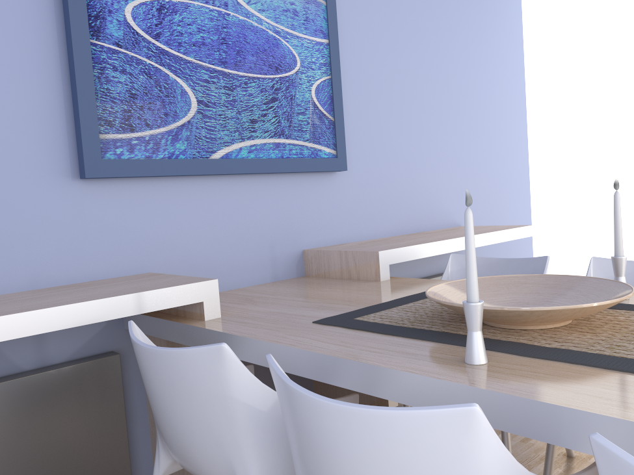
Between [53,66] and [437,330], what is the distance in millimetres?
1500

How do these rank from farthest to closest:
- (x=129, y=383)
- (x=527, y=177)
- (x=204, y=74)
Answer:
(x=527, y=177)
(x=204, y=74)
(x=129, y=383)

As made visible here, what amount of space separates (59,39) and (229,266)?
3.40 ft

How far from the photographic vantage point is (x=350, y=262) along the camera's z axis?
2447 millimetres

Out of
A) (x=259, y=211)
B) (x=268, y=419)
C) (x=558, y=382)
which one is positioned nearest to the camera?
(x=558, y=382)

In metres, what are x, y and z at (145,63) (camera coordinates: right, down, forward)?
(-0.61, -0.62, 2.06)

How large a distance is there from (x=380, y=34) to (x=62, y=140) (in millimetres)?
1775

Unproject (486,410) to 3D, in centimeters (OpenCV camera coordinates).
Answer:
(29, 30, 100)

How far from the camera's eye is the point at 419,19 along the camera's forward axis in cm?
325

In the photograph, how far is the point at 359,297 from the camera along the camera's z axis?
2.00m

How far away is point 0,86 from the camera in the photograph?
5.92ft

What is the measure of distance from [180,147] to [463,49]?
215 cm

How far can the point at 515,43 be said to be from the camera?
13.1ft

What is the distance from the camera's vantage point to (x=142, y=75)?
2.05 m

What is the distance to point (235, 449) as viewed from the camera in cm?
121

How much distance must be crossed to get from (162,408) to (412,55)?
2524 millimetres

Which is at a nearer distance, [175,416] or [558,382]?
[558,382]

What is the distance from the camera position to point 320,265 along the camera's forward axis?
2587 mm

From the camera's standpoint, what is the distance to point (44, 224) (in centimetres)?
189

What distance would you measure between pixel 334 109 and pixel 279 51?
384mm

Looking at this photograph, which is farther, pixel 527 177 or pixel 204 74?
pixel 527 177

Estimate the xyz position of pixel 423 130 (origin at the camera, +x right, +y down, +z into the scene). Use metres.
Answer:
(0.60, -0.60, 3.28)
